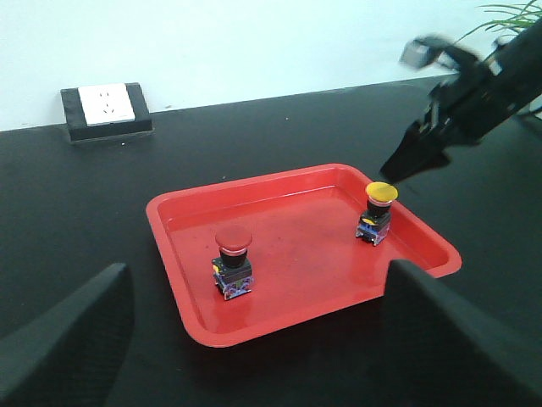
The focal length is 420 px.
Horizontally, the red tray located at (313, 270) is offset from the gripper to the right.
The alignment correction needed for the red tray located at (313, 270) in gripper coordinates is 2.6 inches to the right and 8.2 inches down.
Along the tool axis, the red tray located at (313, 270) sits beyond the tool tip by 12.8 inches.
